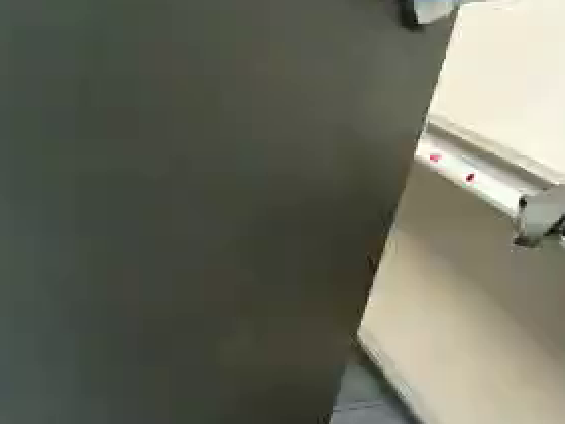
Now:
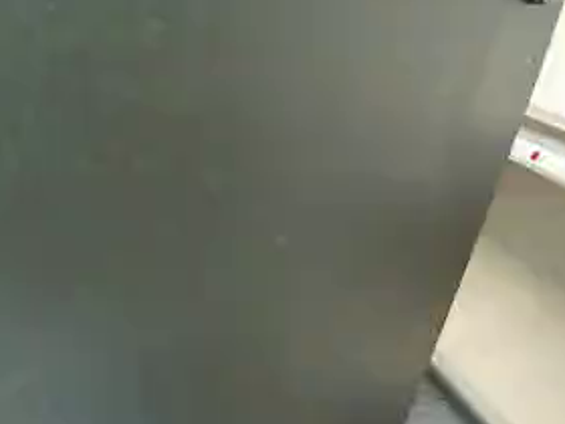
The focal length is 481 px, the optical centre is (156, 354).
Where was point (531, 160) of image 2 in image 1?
[467, 181]
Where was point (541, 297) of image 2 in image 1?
[479, 310]
